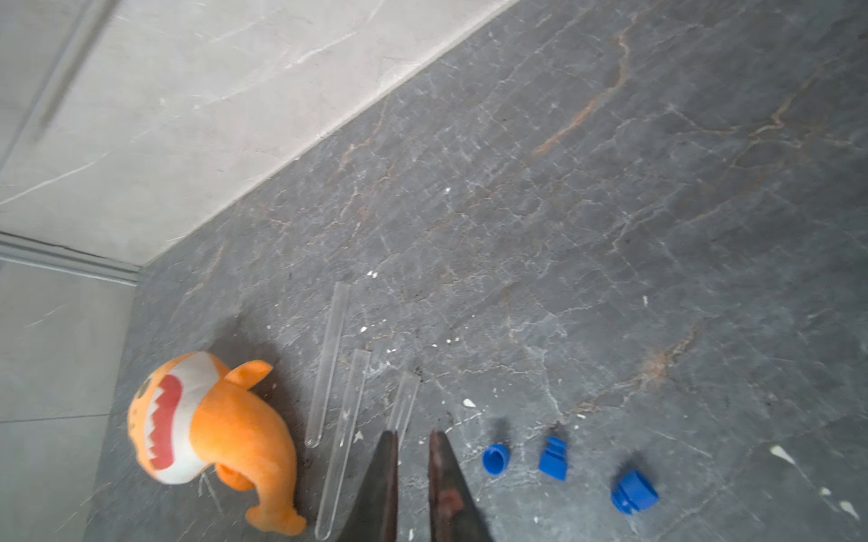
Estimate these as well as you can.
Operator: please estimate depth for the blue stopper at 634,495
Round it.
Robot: Roughly 0.16 metres from the viewpoint.
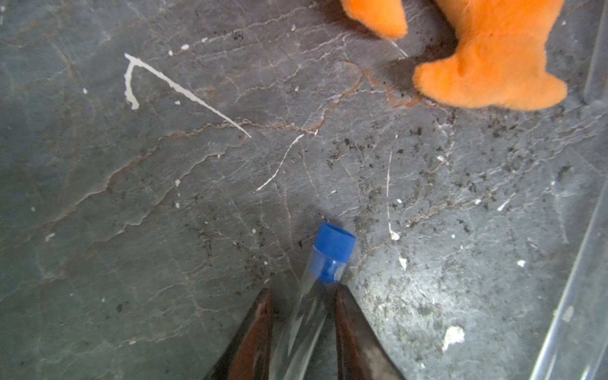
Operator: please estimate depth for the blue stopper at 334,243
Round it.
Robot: Roughly 0.09 metres from the viewpoint.
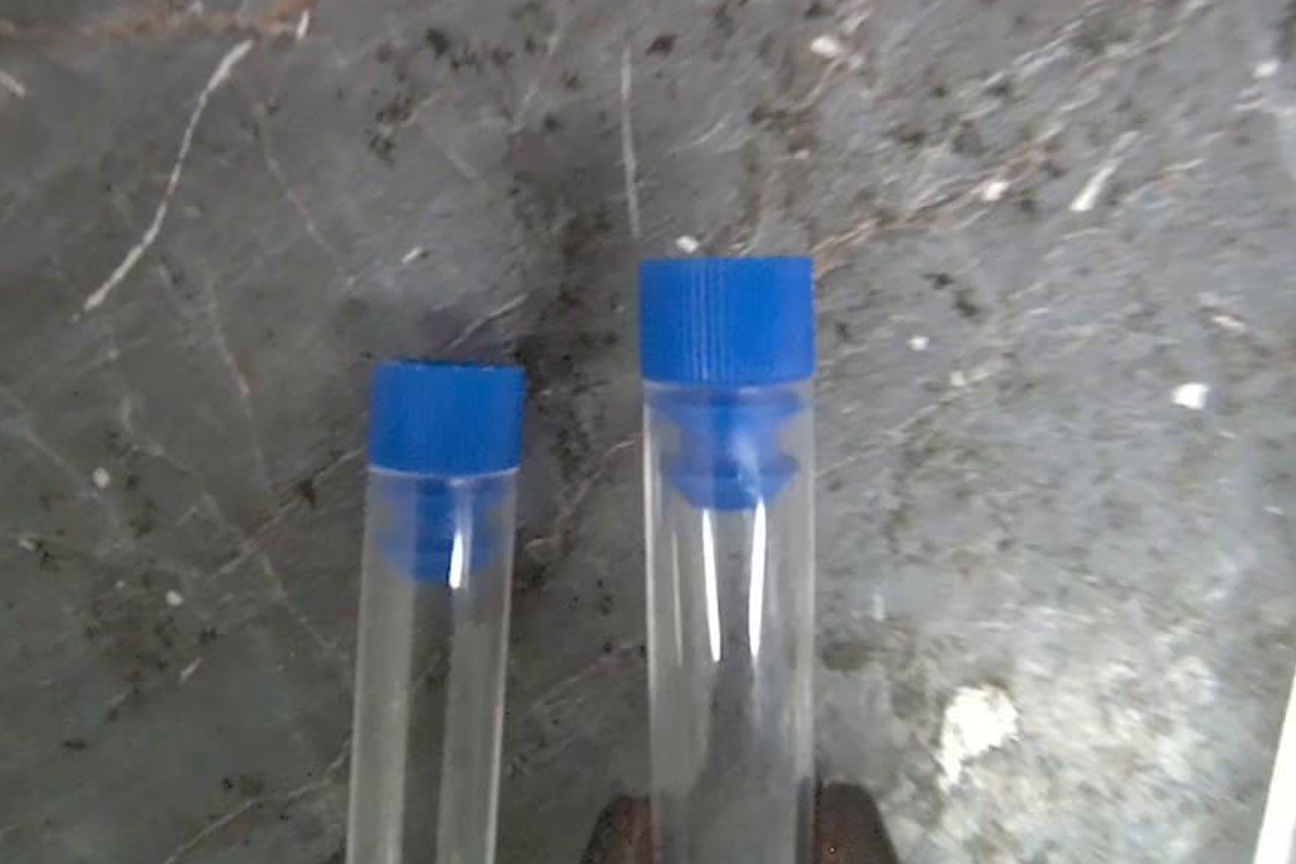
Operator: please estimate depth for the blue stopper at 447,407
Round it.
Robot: Roughly 0.10 metres from the viewpoint.
